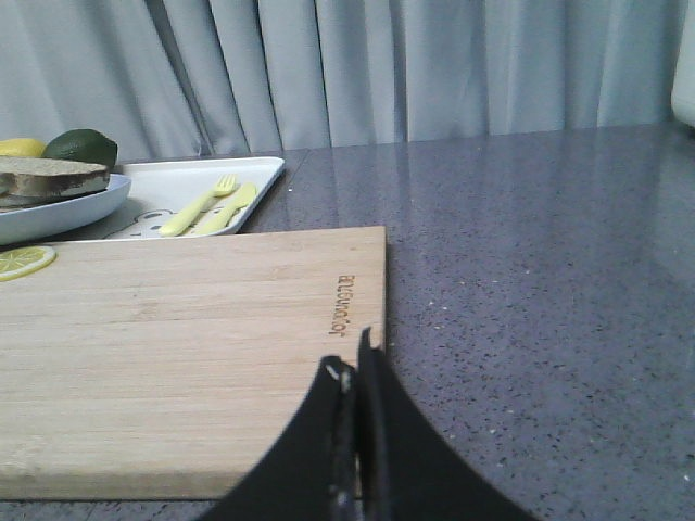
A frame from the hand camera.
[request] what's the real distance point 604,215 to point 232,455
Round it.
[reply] Close to 36 cm.
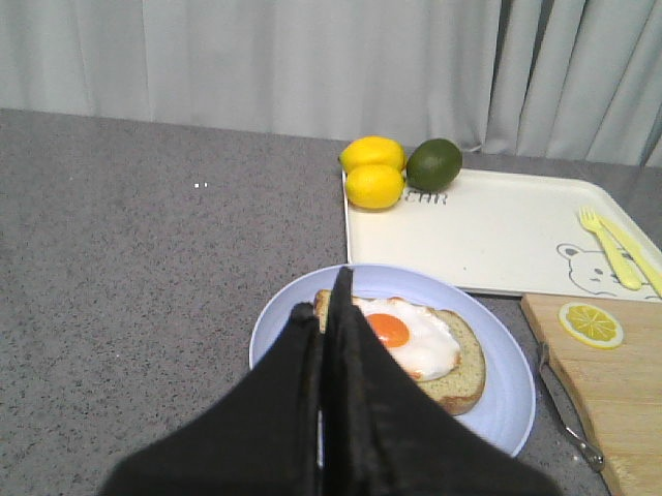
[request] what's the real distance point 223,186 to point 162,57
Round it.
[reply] Close to 23 cm.
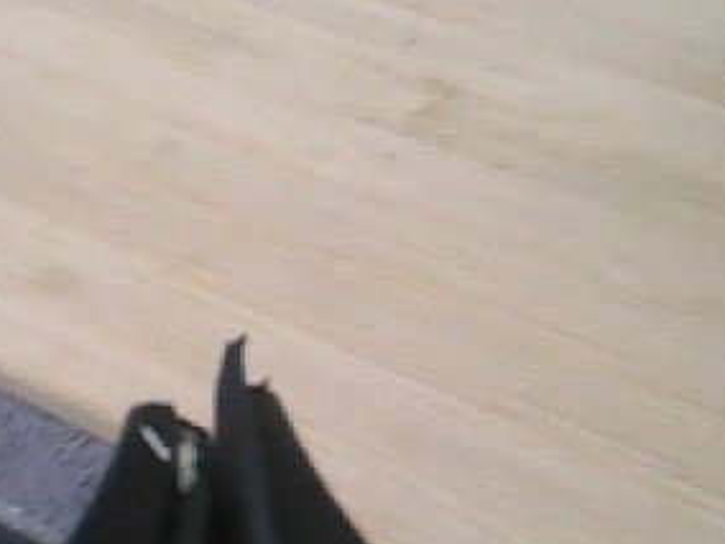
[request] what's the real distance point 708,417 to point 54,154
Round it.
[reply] Close to 18 cm.
